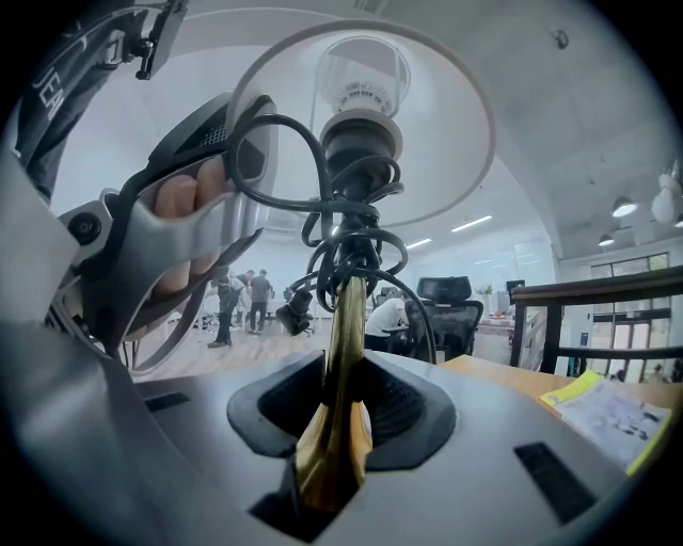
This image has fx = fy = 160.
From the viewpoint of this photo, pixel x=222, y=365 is 1.74 metres away.
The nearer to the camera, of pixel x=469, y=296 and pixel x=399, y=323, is pixel x=469, y=296.
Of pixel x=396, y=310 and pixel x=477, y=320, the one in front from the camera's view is pixel x=477, y=320.
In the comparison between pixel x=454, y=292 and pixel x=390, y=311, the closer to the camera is pixel x=454, y=292.
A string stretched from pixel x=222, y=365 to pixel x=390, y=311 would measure 2.30 metres.
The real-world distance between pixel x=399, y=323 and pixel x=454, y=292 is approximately 0.71 metres.
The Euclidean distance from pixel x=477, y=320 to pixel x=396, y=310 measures 0.70 metres.
